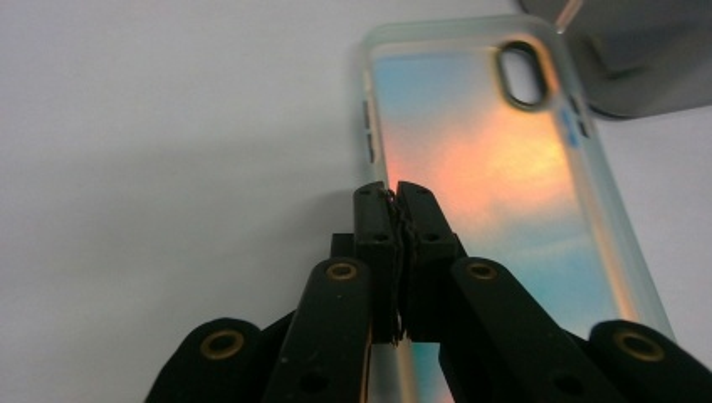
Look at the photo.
Tell me how far into the scene the phone case at pixel 494,185 sits, measured from the camera.
A: 21 centimeters
B: 7 centimeters
C: 12 centimeters
D: 4 centimeters
Answer: C
depth from camera for point 403,291
A: 8 centimeters
B: 19 centimeters
C: 28 centimeters
D: 12 centimeters
Answer: A
Say whether point 382,304 sits closer to the lens than point 689,239 does.
A: Yes
B: No
Answer: A
